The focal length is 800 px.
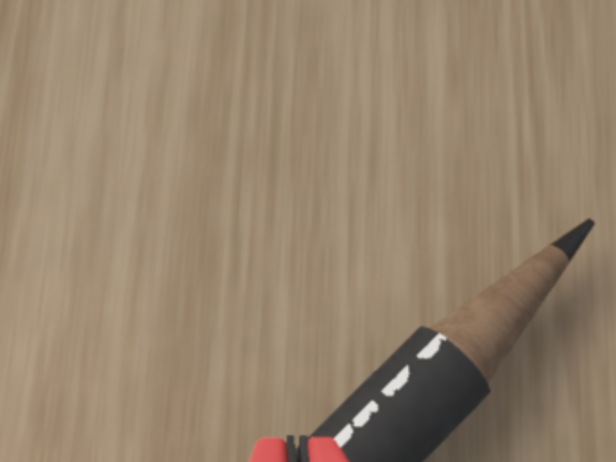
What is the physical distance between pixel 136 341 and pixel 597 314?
0.308 ft

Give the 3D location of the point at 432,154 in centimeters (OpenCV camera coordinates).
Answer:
(2.6, -1.6, 17.5)

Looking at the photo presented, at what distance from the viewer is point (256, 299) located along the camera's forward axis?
0.163 meters

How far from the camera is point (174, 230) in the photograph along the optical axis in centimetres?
16.6

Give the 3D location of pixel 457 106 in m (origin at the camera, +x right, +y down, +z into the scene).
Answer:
(0.032, -0.027, 0.178)

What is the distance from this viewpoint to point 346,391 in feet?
0.525

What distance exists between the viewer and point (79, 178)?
0.168 m

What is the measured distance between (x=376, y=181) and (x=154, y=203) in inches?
1.86

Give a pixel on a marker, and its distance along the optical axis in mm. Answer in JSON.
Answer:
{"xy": [371, 441], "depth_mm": 140}

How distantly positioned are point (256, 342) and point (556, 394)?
0.061m

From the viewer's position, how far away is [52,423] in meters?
0.154

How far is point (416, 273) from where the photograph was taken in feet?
0.550

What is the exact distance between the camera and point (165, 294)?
16.2cm

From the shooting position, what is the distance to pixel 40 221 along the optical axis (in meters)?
0.165
